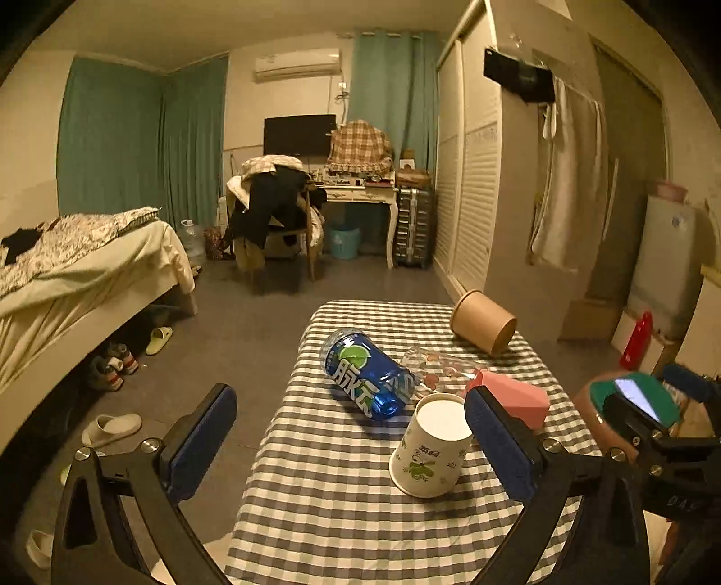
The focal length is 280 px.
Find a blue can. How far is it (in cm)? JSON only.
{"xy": [379, 384], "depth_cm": 26.6}
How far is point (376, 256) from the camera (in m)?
2.755
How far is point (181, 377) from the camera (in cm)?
104.4
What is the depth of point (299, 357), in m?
0.406
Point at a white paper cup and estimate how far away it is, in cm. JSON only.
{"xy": [426, 461], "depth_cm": 19.1}
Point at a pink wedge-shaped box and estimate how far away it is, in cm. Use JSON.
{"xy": [524, 401], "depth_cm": 24.4}
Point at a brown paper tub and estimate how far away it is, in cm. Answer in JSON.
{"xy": [479, 319], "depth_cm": 39.9}
